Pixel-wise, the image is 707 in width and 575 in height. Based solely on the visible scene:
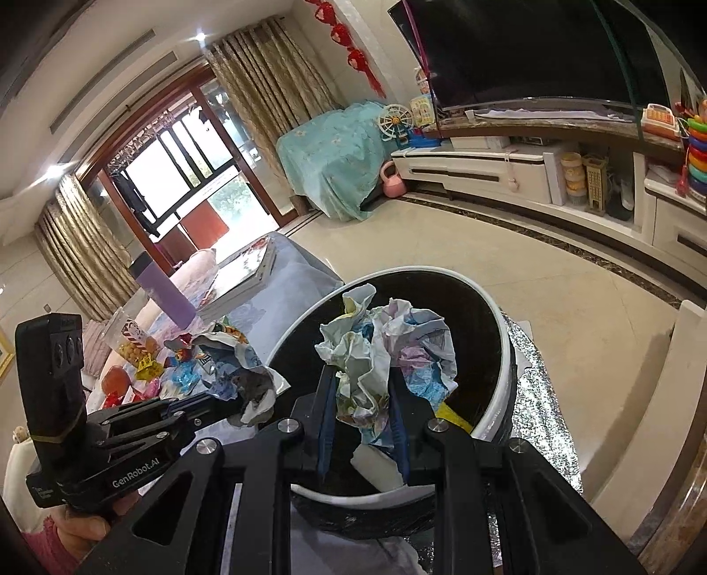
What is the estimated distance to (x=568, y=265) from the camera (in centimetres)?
71.2

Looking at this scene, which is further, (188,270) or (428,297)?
(188,270)

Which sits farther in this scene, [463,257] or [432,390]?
[463,257]

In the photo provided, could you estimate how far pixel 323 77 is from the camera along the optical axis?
78.36 inches

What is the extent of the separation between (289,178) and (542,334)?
235.9 centimetres

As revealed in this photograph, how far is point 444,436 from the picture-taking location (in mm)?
72

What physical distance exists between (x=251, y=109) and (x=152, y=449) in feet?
9.021

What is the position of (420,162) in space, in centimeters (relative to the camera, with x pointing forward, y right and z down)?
(141.7, 37.1, -82.5)

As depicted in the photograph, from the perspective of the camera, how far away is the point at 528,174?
31.93 inches

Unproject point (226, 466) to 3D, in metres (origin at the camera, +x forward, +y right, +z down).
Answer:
(0.063, -0.039, 0.048)

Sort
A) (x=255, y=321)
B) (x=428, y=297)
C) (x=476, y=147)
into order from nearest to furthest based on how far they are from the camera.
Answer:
(x=428, y=297) → (x=255, y=321) → (x=476, y=147)

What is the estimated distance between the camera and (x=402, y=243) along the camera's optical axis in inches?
53.34

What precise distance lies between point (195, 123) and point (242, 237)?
176.4 cm

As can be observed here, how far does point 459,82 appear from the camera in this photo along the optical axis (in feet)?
3.059

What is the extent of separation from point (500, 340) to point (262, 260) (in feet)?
1.413

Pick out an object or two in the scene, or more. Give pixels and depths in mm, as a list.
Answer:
- crumpled paper wad (385, 354): 126 mm
- purple bottle (161, 292): 475 mm

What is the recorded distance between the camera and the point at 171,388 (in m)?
0.351

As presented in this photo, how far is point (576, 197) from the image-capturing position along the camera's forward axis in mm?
703
